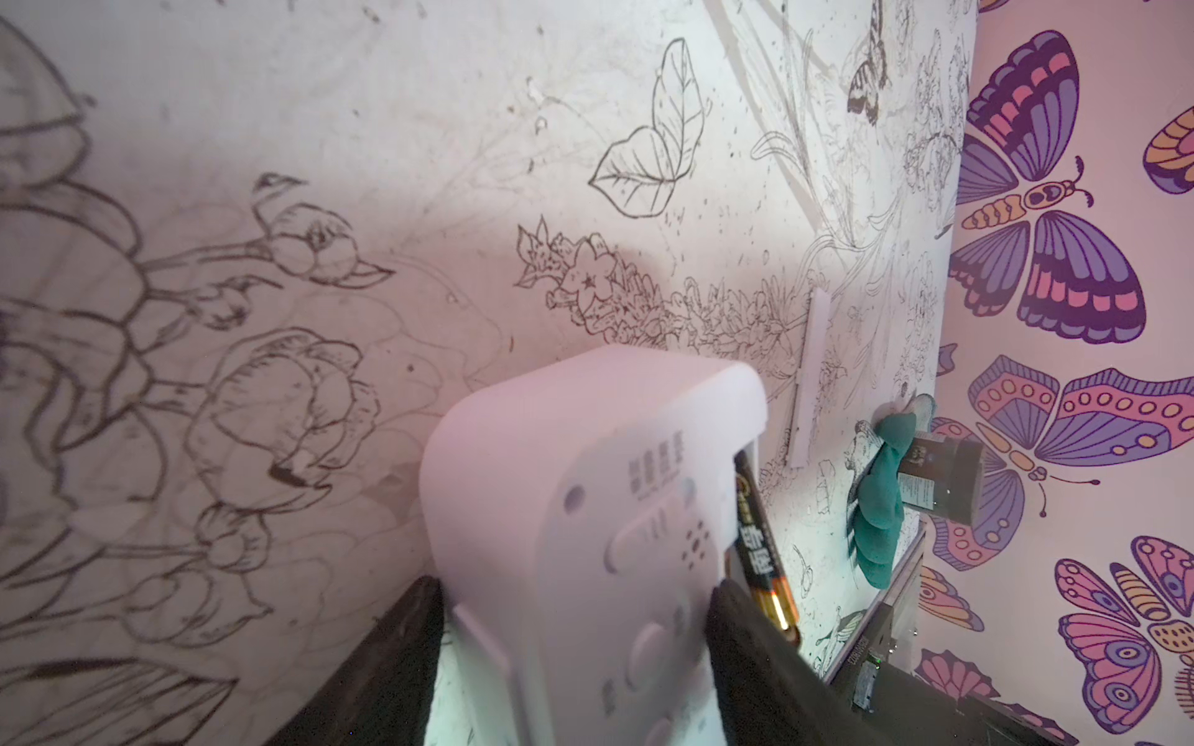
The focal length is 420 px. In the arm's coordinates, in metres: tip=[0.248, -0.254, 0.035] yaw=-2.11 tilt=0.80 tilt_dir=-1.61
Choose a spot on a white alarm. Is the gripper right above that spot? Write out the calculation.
White alarm: at (578, 470)
Spot straight below the gripper: (576, 603)
Error right in the image ≈ -0.017 m
Error up in the image ≈ 0.039 m
Image right, in the arm's axes = (cos(yaw), sin(yaw)) = (cos(-2.11), sin(-2.11)) = (-0.513, -0.858)
Image up, in the arm's axes = (-sin(yaw), cos(yaw)) = (0.858, -0.513)
Move = error right * image right + error up * image up = -0.017 * (-0.513, -0.858) + 0.039 * (0.858, -0.513) = (0.042, -0.005) m
Target = tip + move = (0.248, -0.254) + (0.042, -0.005) = (0.290, -0.259) m
Length of the move = sqrt(0.042^2 + (-0.005)^2) = 0.042 m
Lined up (within 0.02 m)? 0.042 >= 0.02, so no
